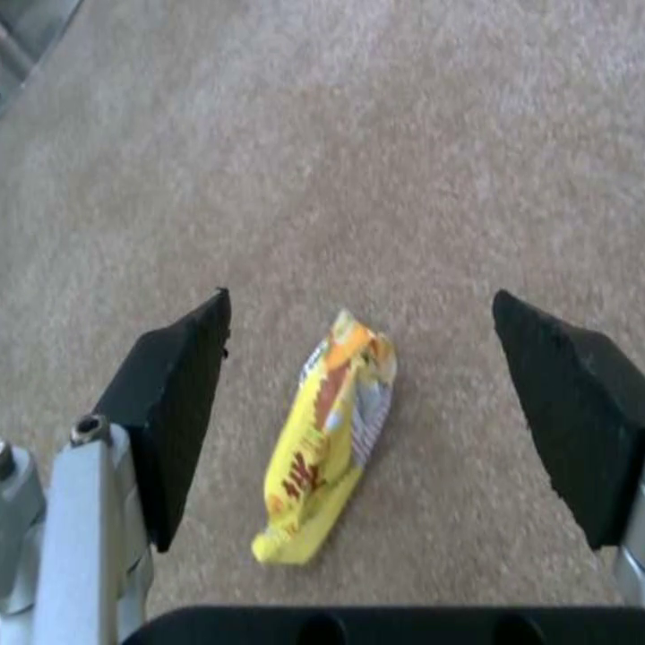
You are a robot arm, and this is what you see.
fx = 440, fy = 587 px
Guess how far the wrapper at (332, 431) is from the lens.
About 20.8 centimetres.

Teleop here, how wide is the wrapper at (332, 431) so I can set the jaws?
About 4.9 centimetres.

